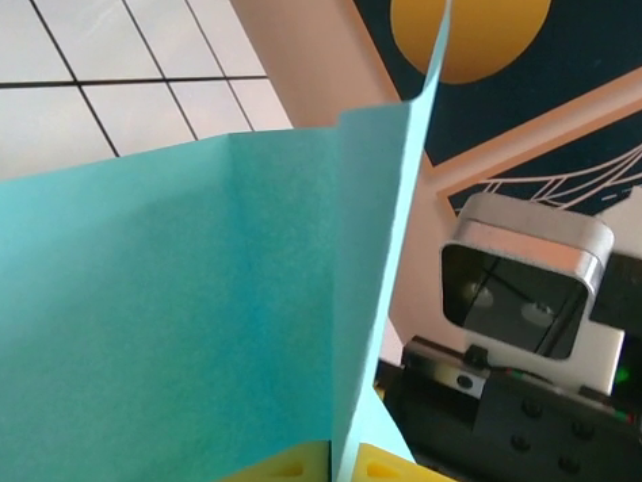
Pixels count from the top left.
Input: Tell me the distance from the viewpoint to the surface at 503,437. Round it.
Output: 7 inches, roughly.
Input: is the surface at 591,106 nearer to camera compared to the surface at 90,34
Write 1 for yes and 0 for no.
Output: 0
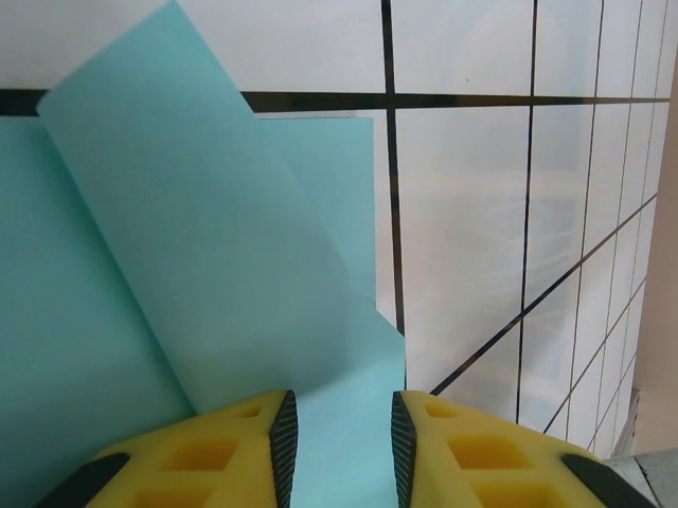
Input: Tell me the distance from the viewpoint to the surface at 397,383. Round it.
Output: 5 inches, roughly.
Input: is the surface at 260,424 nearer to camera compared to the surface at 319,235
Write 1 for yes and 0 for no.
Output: 1
